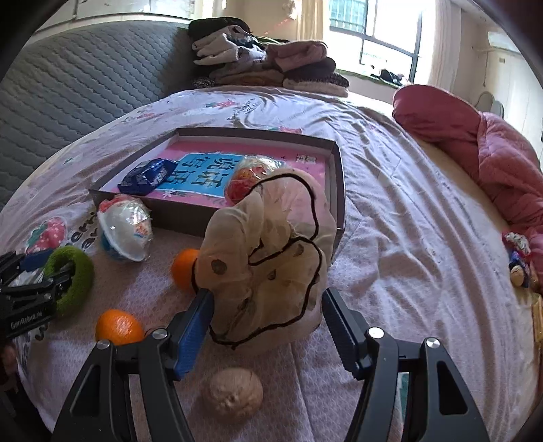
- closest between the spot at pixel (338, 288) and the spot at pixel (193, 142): The spot at pixel (338, 288)
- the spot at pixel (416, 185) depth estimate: 283 millimetres
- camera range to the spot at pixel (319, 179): 257 millimetres
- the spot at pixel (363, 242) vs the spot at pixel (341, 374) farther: The spot at pixel (363, 242)
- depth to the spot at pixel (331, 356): 115 millimetres
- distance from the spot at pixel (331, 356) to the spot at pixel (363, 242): 112 millimetres
